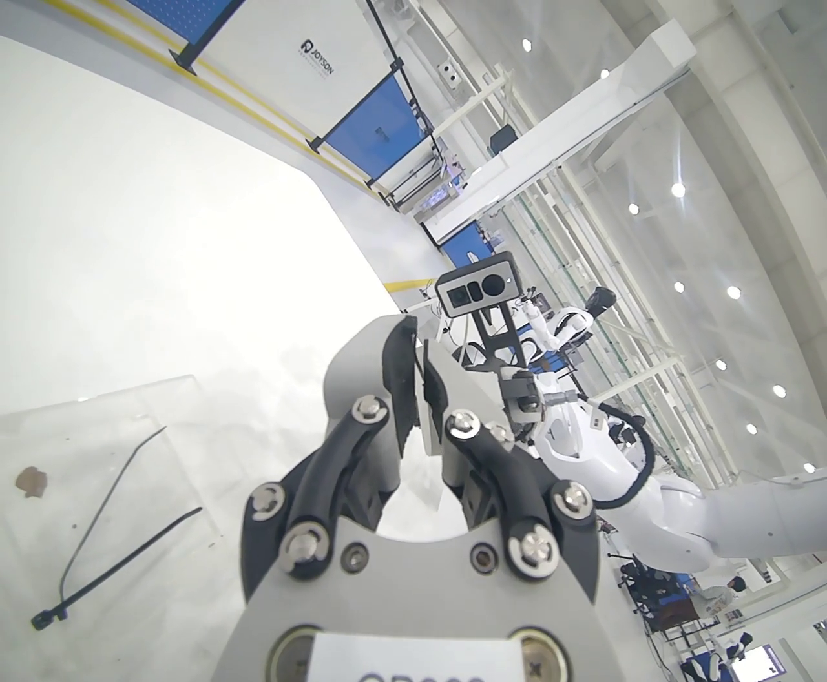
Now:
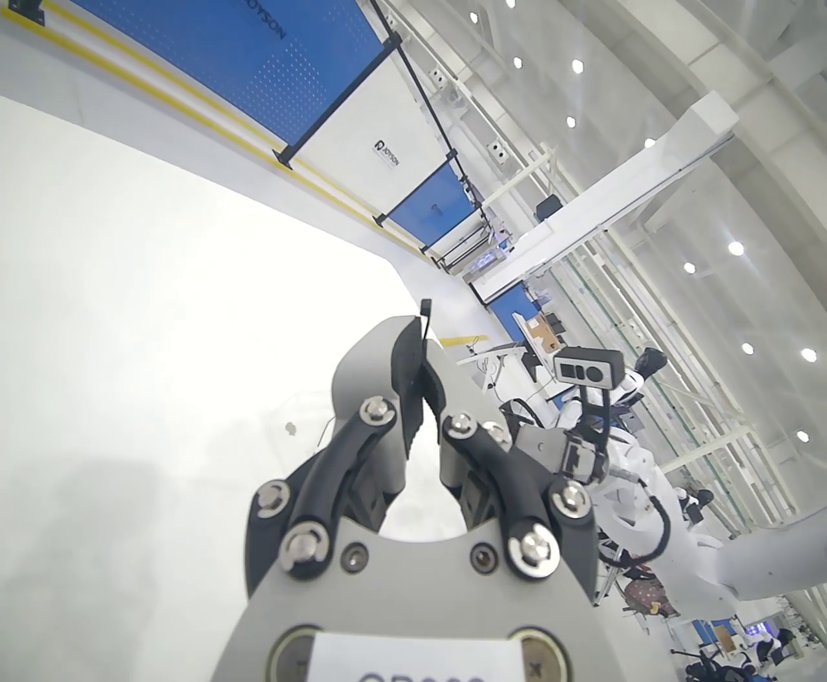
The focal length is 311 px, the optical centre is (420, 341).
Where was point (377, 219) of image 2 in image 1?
[312, 144]
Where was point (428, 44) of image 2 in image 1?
out of view
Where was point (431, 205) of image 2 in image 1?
[375, 128]
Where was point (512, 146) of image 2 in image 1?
[464, 68]
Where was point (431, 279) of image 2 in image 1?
[380, 218]
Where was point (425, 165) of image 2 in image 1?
[366, 77]
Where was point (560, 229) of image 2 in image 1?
[514, 164]
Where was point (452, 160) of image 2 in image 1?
[398, 72]
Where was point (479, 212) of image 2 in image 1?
[430, 141]
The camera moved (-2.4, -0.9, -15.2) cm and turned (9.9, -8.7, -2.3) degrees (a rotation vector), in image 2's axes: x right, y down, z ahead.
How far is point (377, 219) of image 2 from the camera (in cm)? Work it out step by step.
In image 1: (312, 144)
Lens distortion: small
With the camera's turn undone = (312, 144) rotated by (-9.9, 8.7, 2.3) degrees = (375, 215)
Shift in y = 215 - 219 = -4 px, too small to triangulate
Depth by eye ~ 363.2 cm
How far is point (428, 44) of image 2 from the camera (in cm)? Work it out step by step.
In image 1: out of view, so can't triangulate
Depth by eye ~ 511.0 cm
